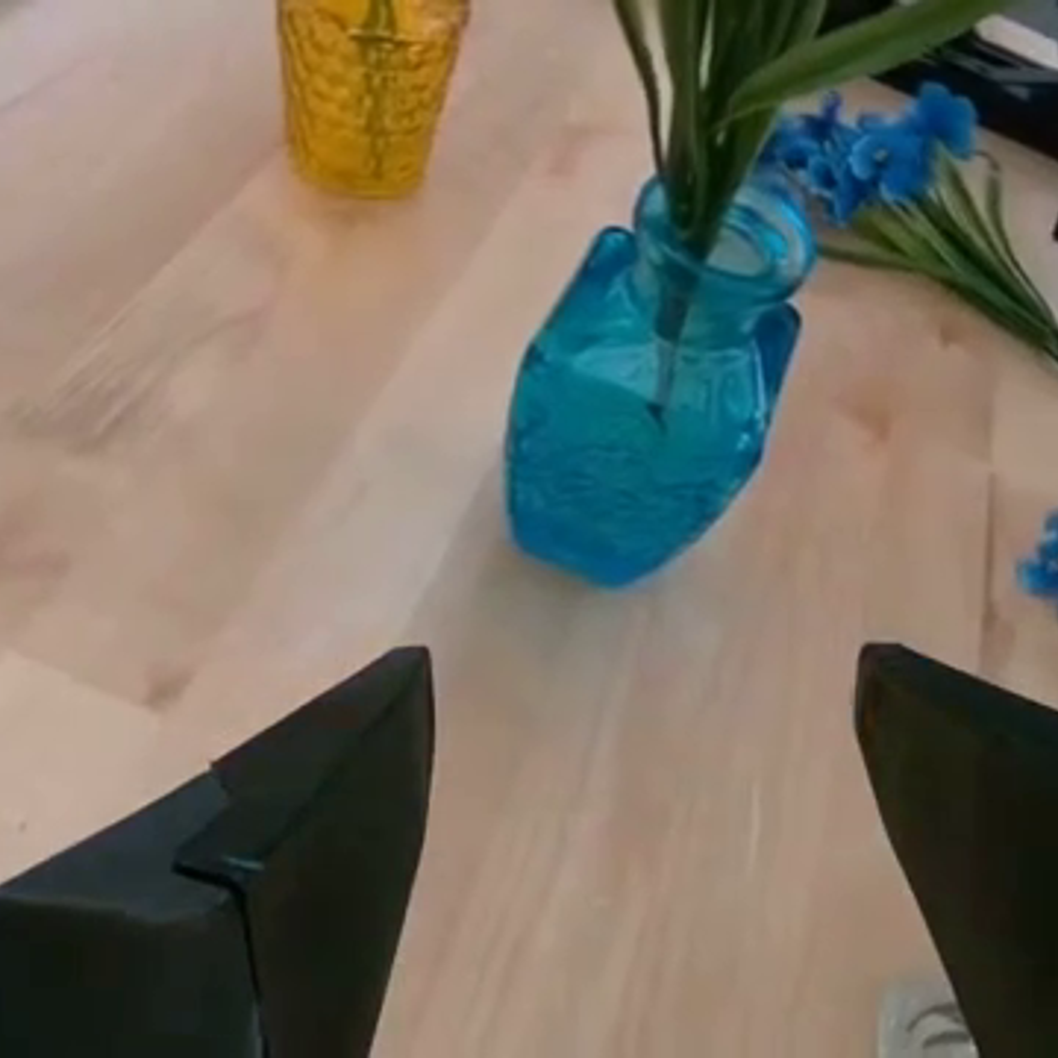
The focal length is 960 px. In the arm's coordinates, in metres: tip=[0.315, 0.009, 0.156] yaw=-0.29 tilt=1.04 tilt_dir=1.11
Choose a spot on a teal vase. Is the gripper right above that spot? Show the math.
Teal vase: at (653, 398)
Where the gripper would land: (409, 1018)
Gap right in the image: about 0.036 m
Gap up in the image: about 0.133 m
Image right, in the arm's axes = (cos(yaw), sin(yaw)) = (cos(-0.29), sin(-0.29)) = (0.958, -0.286)
Image up, in the arm's axes = (-sin(yaw), cos(yaw)) = (0.286, 0.958)
Move = gap right * image right + gap up * image up = 0.036 * (0.958, -0.286) + 0.133 * (0.286, 0.958) = (0.073, 0.117) m
New position = tip + move = (0.315, 0.009) + (0.073, 0.117) = (0.388, 0.126) m
Length of the move = sqrt(0.073^2 + 0.117^2) = 0.138 m
Lined up (within 0.02 m)? 0.138 >= 0.02, so no
